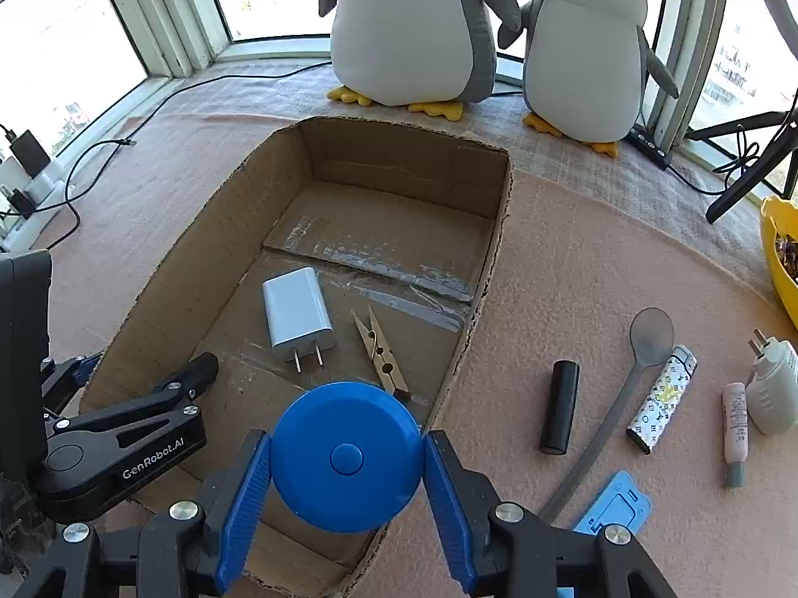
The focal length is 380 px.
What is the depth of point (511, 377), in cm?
20.3
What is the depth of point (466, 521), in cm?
7.5
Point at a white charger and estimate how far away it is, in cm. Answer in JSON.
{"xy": [296, 308], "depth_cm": 21.4}
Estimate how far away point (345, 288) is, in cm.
24.0
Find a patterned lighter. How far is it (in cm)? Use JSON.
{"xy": [662, 400], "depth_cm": 16.8}
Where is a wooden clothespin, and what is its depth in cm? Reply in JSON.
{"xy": [381, 351], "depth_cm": 20.9}
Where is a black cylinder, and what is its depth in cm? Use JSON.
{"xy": [561, 406], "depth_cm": 17.7}
